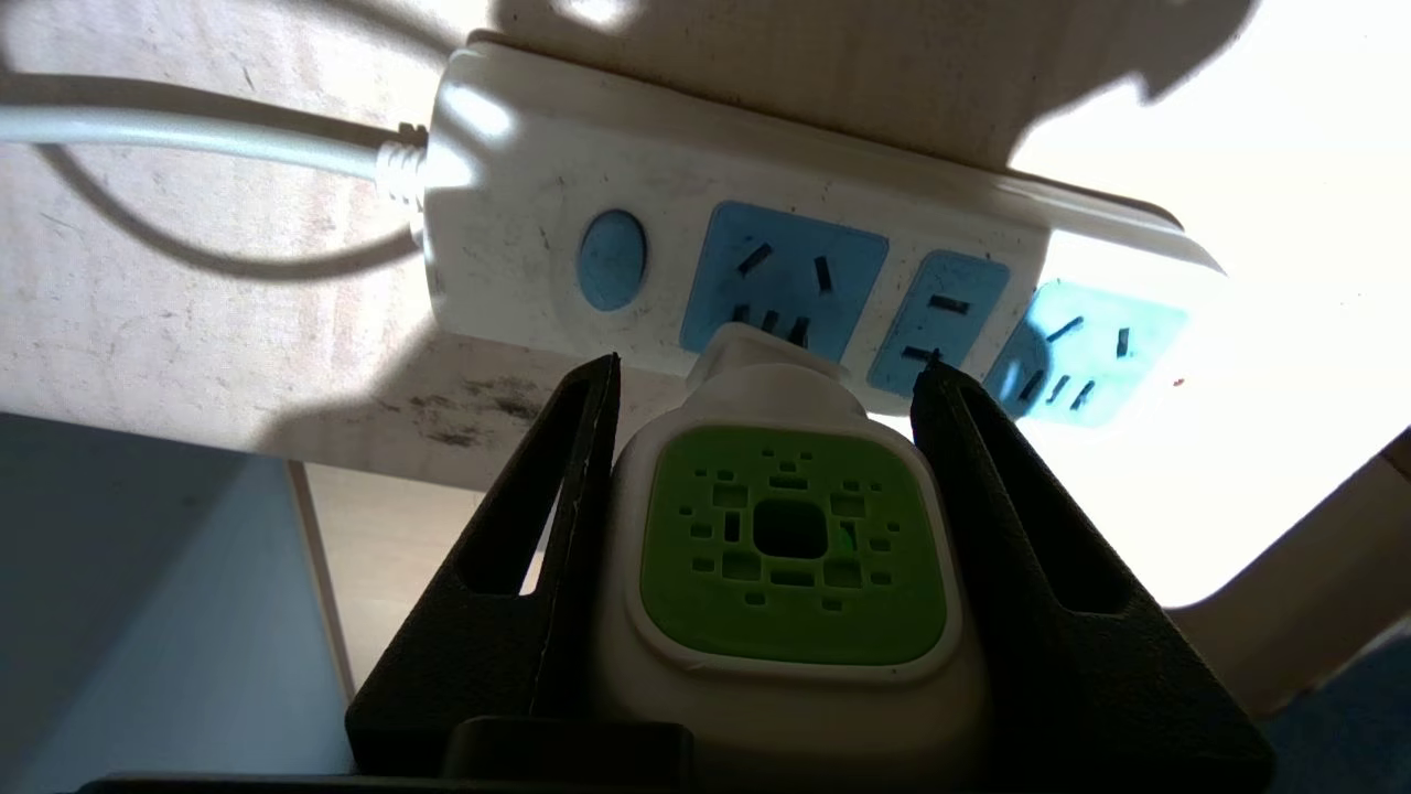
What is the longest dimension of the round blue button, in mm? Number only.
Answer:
21
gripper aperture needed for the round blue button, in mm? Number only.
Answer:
14
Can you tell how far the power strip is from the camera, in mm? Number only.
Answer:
138
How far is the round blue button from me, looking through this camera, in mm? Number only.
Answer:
144
